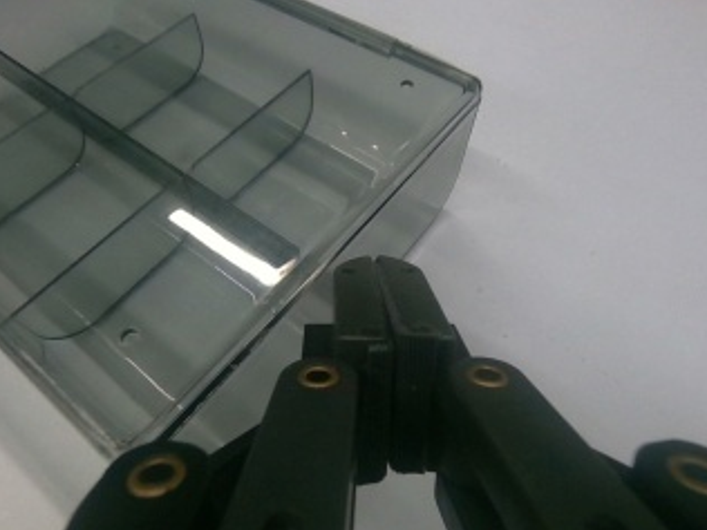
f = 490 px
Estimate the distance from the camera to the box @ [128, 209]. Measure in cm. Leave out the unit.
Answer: 16.5
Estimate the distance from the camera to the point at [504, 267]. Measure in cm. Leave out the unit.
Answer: 15.9
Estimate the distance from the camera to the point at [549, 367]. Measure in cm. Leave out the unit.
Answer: 14.1
